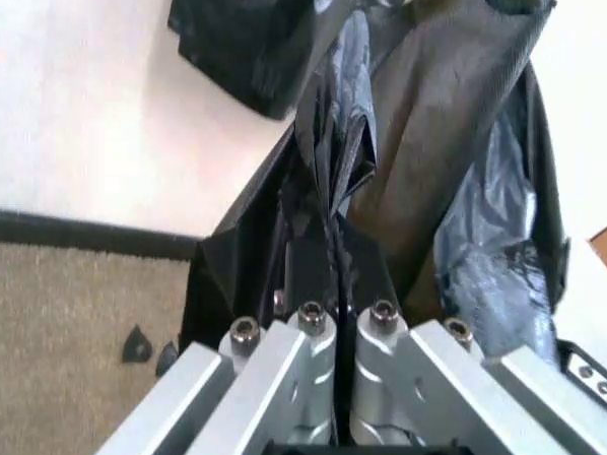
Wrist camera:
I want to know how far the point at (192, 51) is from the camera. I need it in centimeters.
approx. 32.4 centimeters
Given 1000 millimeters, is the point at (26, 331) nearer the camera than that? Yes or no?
yes
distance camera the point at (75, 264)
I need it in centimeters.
approx. 53.1 centimeters
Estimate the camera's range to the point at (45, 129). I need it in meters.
approx. 0.397 meters
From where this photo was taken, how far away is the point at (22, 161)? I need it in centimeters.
approx. 41.3 centimeters
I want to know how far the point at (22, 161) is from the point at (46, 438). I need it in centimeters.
approx. 27.0 centimeters
